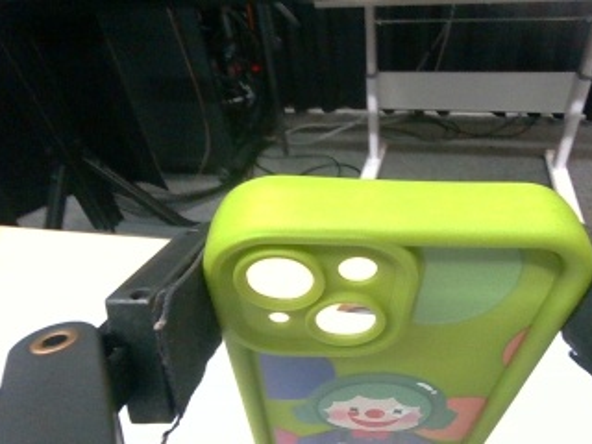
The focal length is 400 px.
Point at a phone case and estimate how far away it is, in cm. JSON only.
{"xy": [398, 287], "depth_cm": 7.6}
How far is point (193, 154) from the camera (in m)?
1.548
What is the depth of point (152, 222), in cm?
159.4
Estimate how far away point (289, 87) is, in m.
2.157
